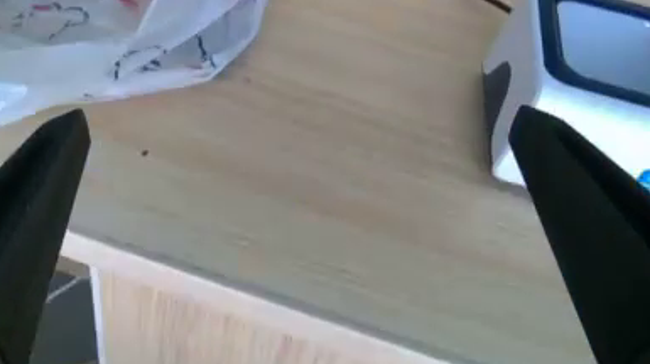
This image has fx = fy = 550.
Tell me if the scanner at (612, 83) is nearer to the camera than 20 inches.
A) No
B) Yes
-> B)
In three-dimensional space, how far apart are the scanner at (612, 83) and pixel (345, 80)?
A) 9.7 inches
B) 4.9 inches
-> B)
How far away does pixel (213, 27) sit from the point where this was shot?
A) 46.2 inches
B) 11.1 inches
C) 22.6 inches
D) 94.2 inches
-> B)
